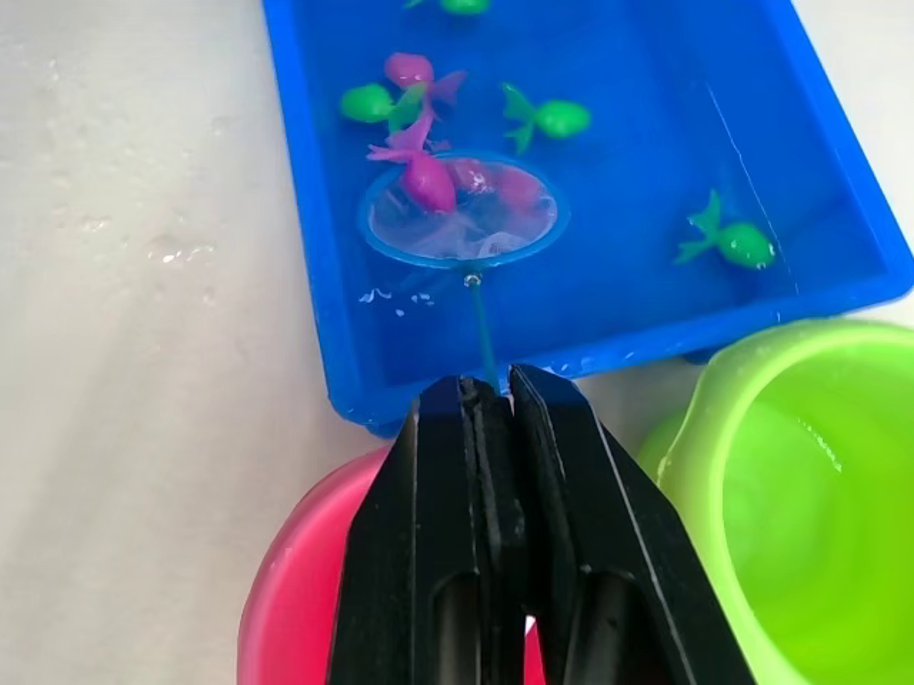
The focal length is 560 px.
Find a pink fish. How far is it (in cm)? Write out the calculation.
Location: (407, 70)
Endpoints: (386, 63), (457, 90)
Apparent size = sqrt((457 - 386)^2 + (90 - 63)^2) = 76 px
Physical size: about 3.4 cm
Distance from the camera = focal length * physical size / apparent size = 560 * 3.4 / 76 = 25.1 cm
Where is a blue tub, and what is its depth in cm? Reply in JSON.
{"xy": [706, 93], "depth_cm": 26.0}
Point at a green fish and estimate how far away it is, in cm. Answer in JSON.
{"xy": [560, 120], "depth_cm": 24.7}
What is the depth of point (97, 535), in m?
0.227
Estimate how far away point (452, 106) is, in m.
0.257
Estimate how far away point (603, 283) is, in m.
0.237
